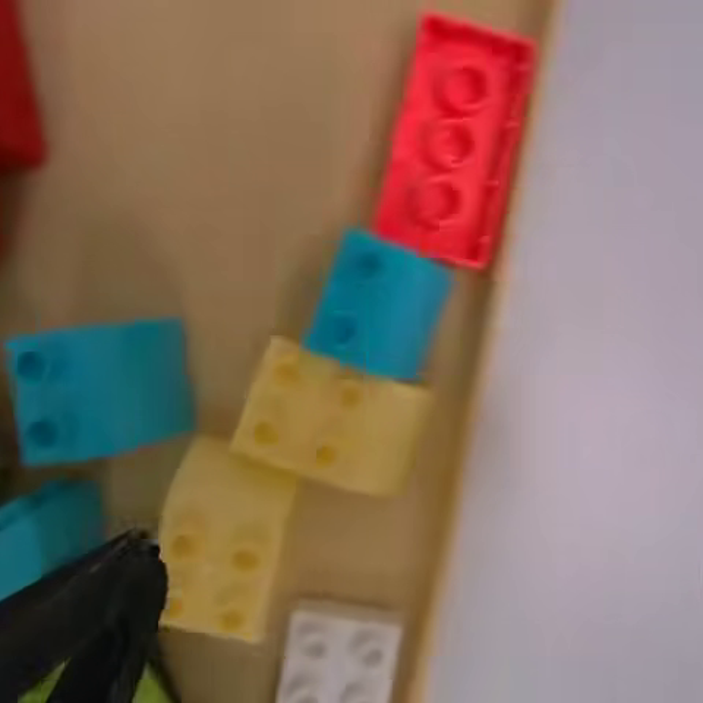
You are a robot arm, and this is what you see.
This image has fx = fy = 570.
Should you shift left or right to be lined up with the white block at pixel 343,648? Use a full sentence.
Measured against the claw, the white block at pixel 343,648 lies left.
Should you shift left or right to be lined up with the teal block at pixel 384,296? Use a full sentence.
Measured against the claw, the teal block at pixel 384,296 lies left.
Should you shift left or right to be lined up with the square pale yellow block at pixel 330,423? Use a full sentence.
Measured against the claw, the square pale yellow block at pixel 330,423 lies left.
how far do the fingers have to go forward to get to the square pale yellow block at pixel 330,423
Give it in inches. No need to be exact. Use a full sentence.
The fingertips would draw level with the square pale yellow block at pixel 330,423 after a forward move of 2 inches.
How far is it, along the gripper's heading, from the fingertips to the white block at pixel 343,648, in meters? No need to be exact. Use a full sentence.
Looking down the gripper's axis, the fingertips are behind the white block at pixel 343,648 by 0.04 meters.
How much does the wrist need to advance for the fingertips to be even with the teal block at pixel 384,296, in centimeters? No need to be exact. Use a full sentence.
Along the gripper's pointing direction, the teal block at pixel 384,296 lies ahead of the fingertips by 7 centimeters.
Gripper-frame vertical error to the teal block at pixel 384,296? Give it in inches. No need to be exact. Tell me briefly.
Go 1 inch up.
